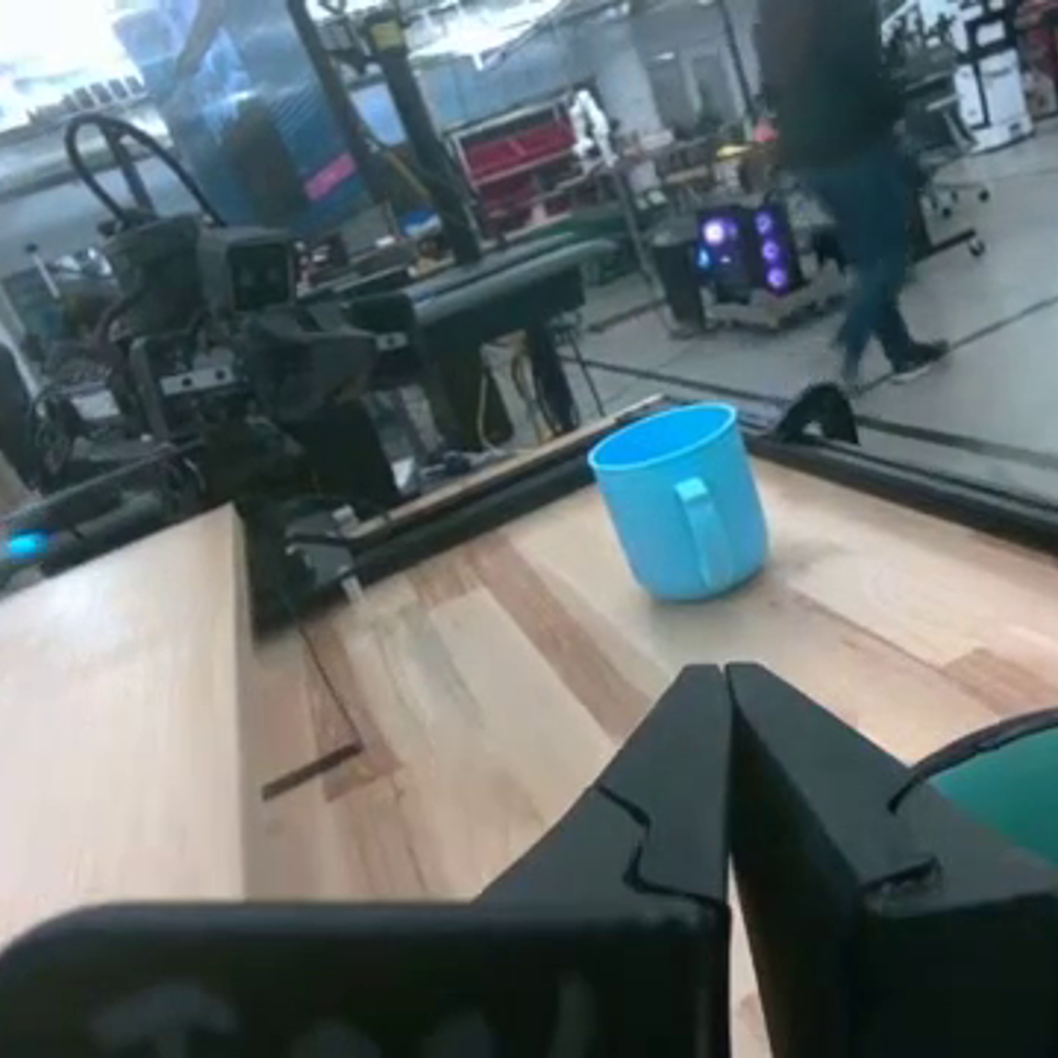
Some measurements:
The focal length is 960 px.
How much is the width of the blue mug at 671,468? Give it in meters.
The blue mug at 671,468 is roughly 0.079 meters across.
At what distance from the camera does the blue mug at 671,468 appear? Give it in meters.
Seen from the camera, the blue mug at 671,468 lies at a depth of 0.488 meters.
